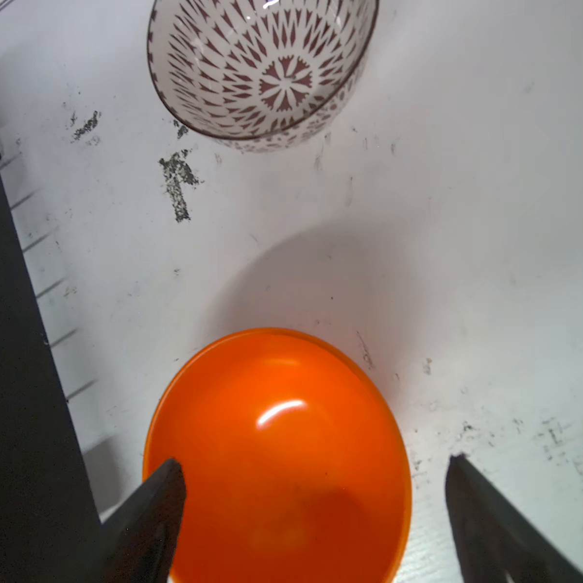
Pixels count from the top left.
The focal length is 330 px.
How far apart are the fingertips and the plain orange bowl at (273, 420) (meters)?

0.086

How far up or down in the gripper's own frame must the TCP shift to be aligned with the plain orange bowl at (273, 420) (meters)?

down: 0.051

